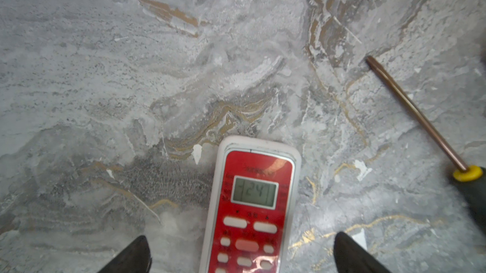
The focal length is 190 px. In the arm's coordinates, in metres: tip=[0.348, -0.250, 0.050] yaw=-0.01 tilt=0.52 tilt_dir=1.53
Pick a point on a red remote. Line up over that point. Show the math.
Red remote: pixel (250, 226)
Spot straight below the gripper: (238, 226)
Offset right in the image ≈ 0.008 m
Offset up in the image ≈ 0.000 m
Image right, in the arm's axes = (cos(yaw), sin(yaw)) = (cos(-0.01), sin(-0.01)) = (1.000, -0.010)
Image up, in the arm's axes = (-sin(yaw), cos(yaw)) = (0.010, 1.000)
Move = offset right × image right + offset up × image up = 0.008 × (1.000, -0.010) + 0.000 × (0.010, 1.000) = (0.008, 0.000) m
Target = tip + move = (0.348, -0.250) + (0.008, 0.000) = (0.356, -0.250) m
Distance to move = √(0.008² + 0.000²) = 0.008 m
Lined up before the move (within 0.02 m)? 0.008 < 0.02, so yes
